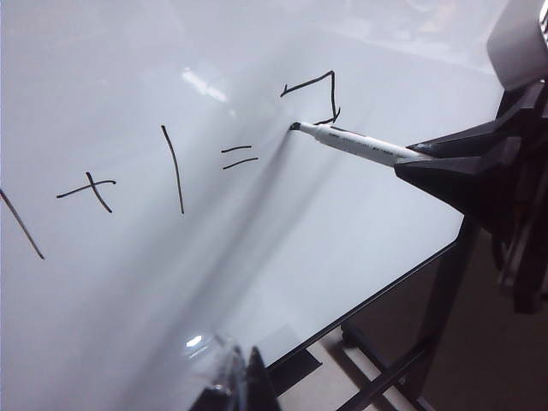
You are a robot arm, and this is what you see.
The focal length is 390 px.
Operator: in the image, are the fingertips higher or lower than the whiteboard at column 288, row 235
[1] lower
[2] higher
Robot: [1]
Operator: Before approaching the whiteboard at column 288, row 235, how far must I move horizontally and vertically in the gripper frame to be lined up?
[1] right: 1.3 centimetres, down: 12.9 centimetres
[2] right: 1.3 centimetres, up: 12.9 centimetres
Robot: [1]
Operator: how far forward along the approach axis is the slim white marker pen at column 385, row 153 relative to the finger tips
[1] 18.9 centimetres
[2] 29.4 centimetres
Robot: [1]
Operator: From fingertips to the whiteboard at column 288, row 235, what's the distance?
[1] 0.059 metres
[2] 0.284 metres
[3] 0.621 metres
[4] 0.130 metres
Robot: [2]
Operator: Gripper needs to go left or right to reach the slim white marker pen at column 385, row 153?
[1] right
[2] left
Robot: [1]
